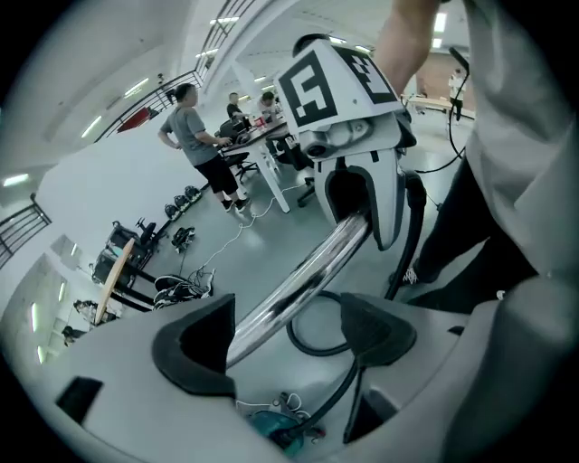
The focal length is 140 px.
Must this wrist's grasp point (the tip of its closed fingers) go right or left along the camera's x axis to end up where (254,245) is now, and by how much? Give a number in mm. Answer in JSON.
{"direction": "left", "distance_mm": 348}

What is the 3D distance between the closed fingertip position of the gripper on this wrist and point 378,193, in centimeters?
11.9

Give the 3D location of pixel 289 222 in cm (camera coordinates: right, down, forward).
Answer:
(0.5, -5.8, 131.6)

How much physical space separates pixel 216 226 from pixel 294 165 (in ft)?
4.733

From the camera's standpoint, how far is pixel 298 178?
1778 mm

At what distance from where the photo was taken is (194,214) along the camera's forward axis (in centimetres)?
251.0

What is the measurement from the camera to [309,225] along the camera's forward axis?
1.200 meters

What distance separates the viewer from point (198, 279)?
1278 mm

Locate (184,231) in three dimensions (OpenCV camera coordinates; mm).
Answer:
(-1760, 52, 1950)

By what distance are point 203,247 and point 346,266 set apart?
1.716 meters

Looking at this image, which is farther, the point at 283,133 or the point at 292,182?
the point at 292,182

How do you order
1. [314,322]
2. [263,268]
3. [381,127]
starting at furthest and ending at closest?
1. [263,268]
2. [314,322]
3. [381,127]

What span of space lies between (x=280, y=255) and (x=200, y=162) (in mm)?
1316

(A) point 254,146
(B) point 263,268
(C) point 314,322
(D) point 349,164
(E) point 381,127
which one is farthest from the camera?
(B) point 263,268

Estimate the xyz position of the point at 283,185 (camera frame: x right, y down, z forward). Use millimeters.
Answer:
(-78, -582, 1788)

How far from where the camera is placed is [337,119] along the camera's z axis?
101 mm

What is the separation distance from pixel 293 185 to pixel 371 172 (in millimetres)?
1657

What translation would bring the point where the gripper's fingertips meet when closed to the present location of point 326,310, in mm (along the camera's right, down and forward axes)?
(216, 446, 634)

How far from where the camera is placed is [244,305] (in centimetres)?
94.5

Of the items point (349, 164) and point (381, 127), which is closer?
point (381, 127)

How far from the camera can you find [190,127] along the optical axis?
96.1 centimetres

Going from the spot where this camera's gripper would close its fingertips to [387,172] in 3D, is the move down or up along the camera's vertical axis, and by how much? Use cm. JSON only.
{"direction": "up", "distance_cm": 10.7}

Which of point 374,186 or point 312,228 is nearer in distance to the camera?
point 374,186

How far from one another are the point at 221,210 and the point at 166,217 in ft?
7.340

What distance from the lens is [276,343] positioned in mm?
707

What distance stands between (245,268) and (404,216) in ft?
4.632

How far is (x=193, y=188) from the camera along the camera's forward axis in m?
2.917
